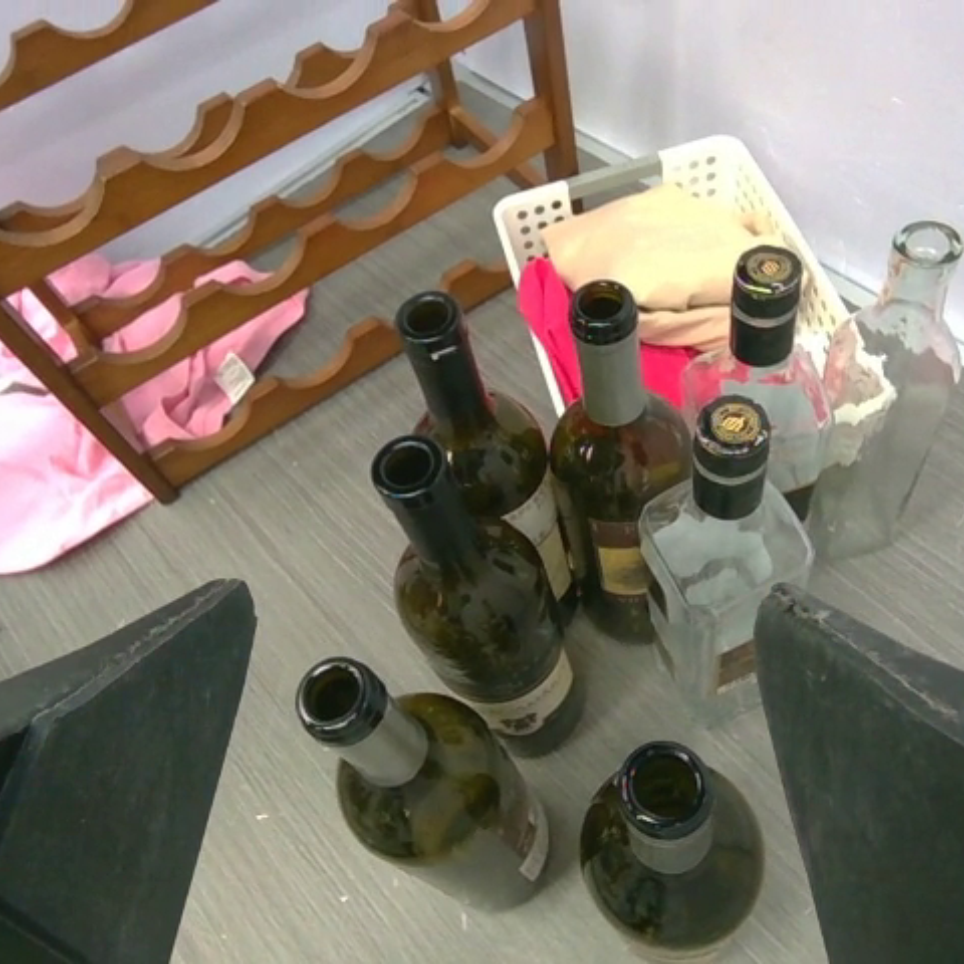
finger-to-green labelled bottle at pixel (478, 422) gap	275mm
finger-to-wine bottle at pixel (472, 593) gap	244mm
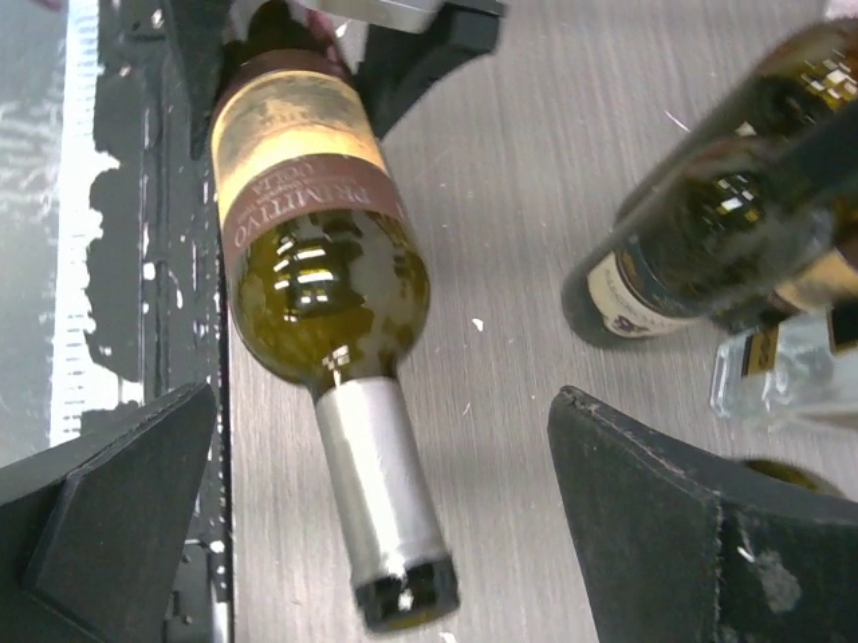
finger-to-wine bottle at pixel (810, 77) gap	261mm
